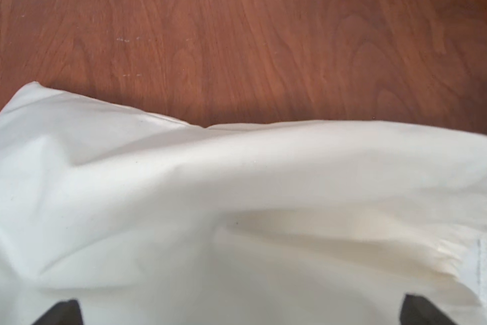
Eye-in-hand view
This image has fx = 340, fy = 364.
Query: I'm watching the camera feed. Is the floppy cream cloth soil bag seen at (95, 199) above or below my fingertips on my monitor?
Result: above
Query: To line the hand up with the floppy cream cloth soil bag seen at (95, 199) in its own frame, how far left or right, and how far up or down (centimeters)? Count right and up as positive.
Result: [-7.6, -2.5]
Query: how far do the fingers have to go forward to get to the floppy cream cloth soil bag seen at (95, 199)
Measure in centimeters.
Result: 7.6
